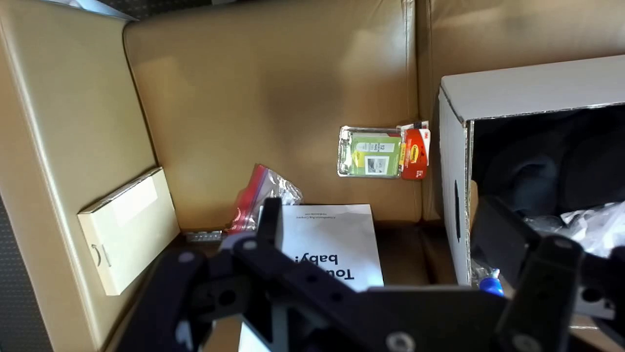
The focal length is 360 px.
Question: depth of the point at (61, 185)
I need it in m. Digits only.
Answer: 0.570

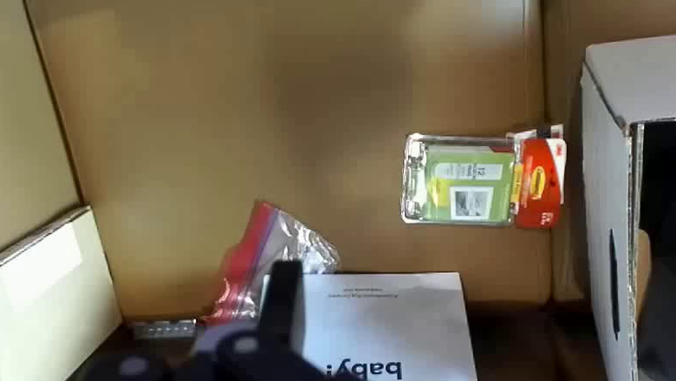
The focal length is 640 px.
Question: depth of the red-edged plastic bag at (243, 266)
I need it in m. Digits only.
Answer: 0.762

